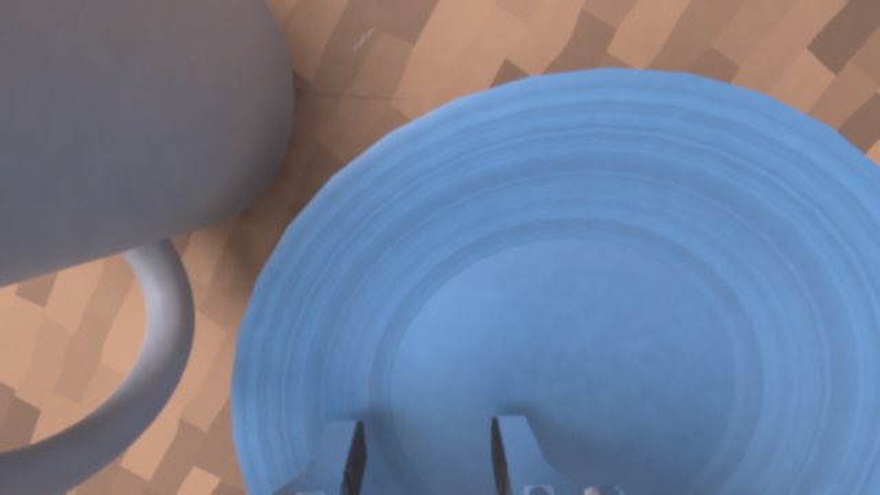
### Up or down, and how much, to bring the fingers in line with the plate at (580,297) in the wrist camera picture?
1.5 inches up

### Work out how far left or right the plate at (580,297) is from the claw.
1.7 inches right

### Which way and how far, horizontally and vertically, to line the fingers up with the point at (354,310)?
0.8 inches left, 1.4 inches up

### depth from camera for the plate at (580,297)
4.3 inches

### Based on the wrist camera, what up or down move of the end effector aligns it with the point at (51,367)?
0.3 inches up

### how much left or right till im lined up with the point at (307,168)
1.3 inches left

